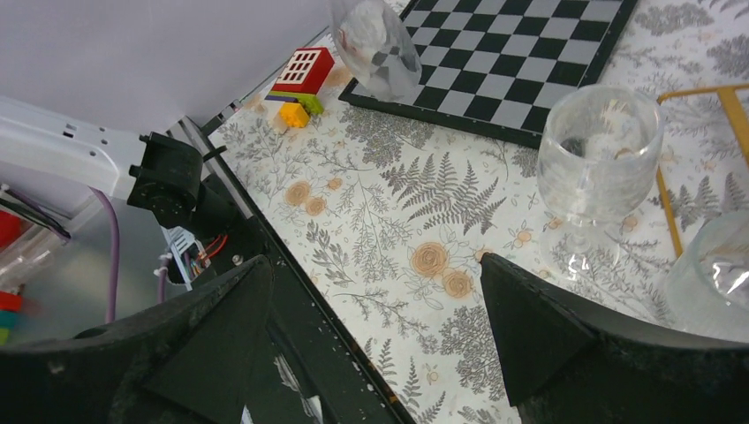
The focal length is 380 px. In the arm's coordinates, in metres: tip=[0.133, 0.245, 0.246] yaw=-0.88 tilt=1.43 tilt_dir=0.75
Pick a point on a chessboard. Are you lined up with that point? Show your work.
Chessboard: pixel (510, 52)
Where the gripper would land, going straight down: (474, 367)
Gap right in the picture ≈ 0.097 m
Gap up in the picture ≈ 0.365 m
Picture right, in the arm's axes = (cos(yaw), sin(yaw)) = (cos(-0.88), sin(-0.88)) = (0.637, -0.771)
Picture up, in the arm's axes = (-sin(yaw), cos(yaw)) = (0.771, 0.637)
Move = gap right · picture right + gap up · picture up = 0.097 · (0.637, -0.771) + 0.365 · (0.771, 0.637) = (0.343, 0.158) m
New position = tip + move = (0.133, 0.245) + (0.343, 0.158) = (0.476, 0.403) m
Distance to move = √(0.343² + 0.158²) = 0.378 m
Lined up (within 0.02 m)? 0.378 ≥ 0.02, so no
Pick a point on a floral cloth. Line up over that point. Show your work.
Floral cloth: pixel (391, 194)
Where the gripper would land, going straight down: (474, 367)
Gap right in the picture ≈ -0.073 m
Gap up in the picture ≈ 0.203 m
Picture right, in the arm's axes = (cos(yaw), sin(yaw)) = (cos(-0.88), sin(-0.88)) = (0.637, -0.771)
Picture up, in the arm's axes = (-sin(yaw), cos(yaw)) = (0.771, 0.637)
Move = gap right · picture right + gap up · picture up = -0.073 · (0.637, -0.771) + 0.203 · (0.771, 0.637) = (0.110, 0.186) m
New position = tip + move = (0.133, 0.245) + (0.110, 0.186) = (0.243, 0.431) m
Distance to move = √(0.110² + 0.186²) = 0.216 m
Lined up to begin with (within 0.02 m)? 0.216 ≥ 0.02, so no
